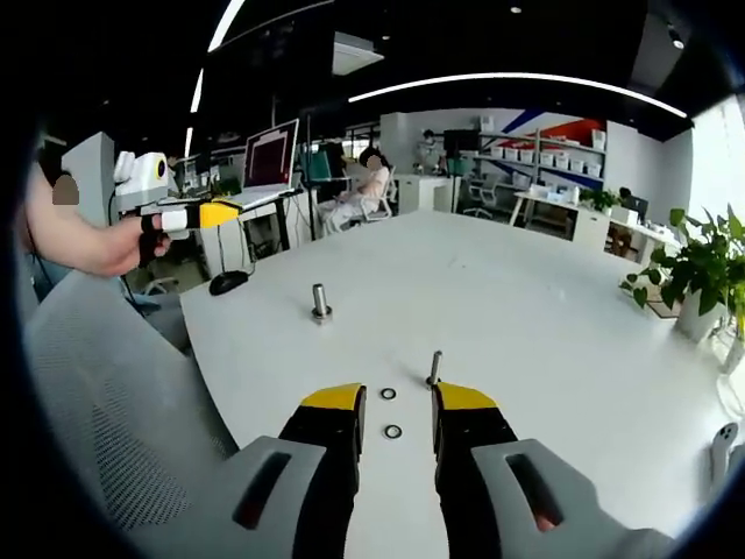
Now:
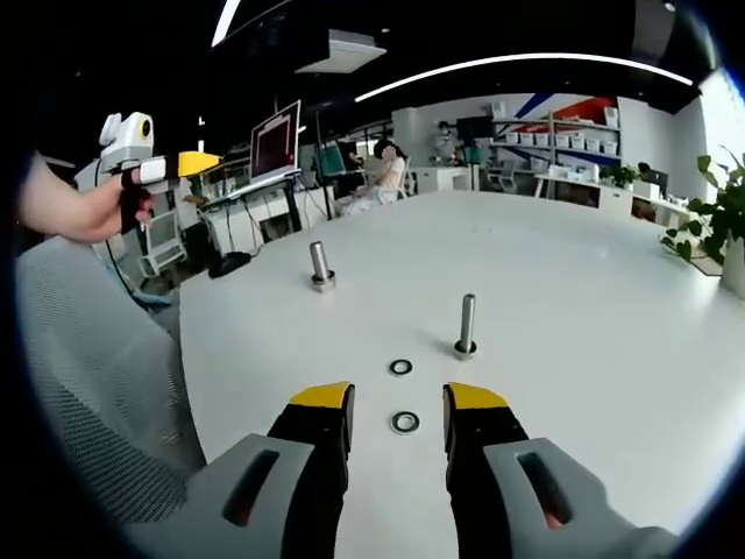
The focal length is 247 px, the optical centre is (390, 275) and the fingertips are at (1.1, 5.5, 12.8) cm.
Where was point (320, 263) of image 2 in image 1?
[321, 302]
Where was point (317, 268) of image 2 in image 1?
[317, 305]
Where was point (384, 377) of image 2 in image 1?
[376, 401]
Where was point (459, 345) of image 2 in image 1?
[429, 381]
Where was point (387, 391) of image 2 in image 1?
[378, 411]
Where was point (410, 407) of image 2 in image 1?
[396, 422]
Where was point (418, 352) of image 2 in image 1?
[400, 382]
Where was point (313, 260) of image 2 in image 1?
[315, 298]
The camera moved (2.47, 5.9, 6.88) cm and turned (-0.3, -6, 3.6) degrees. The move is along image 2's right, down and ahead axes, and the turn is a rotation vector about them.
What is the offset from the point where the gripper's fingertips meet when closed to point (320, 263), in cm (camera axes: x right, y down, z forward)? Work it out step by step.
In image 1: (321, 302)
Lens distortion: small
With the camera's turn undone = (321, 302) rotated by (0.3, 6, -3.6) degrees = (350, 303)
Disparity in y = 303 - 263 = 40 px
Pixels from centre = 303 - 275 = 28 px
Depth = (focal length * move down - pixels from centre * move ahead) / disparity = (247 * 5.9 - 28 * 6.88) / 40 = (1457.3 - 192.64) / 40 = 1264.66 / 40 = 31.6 cm
Right of the camera: about -9.2 cm
Down from the camera: about -1.6 cm
From the fingertips = (right, down, depth) - fingertips = (-9.2, -1.6, 31.6) - (1.1, 5.5, 12.8) = (-10.3, -7.1, 18.8) cm
Is that point where the fingertips would close? no
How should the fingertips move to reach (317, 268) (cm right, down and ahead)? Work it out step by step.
In image 1: (317, 305)
Lens distortion: small
With the camera's turn undone = (317, 305) rotated by (0.3, 6, -3.6) degrees = (346, 307)
Disparity in y = 307 - 268 = 39 px
Pixels from centre = 307 - 275 = 32 px
Depth = (focal length * move down - pixels from centre * move ahead) / disparity = (247 * 5.9 - 32 * 6.88) / 39 = (1457.3 - 220.16) / 39 = 1237.14 / 39 = 31.7 cm
Right of the camera: about -9.8 cm
Down from the camera: about -0.9 cm
From the fingertips = (right, down, depth) - fingertips = (-9.8, -0.9, 31.7) - (1.1, 5.5, 12.8) = (-10.9, -6.4, 18.9) cm
Is that point where the fingertips would close? no
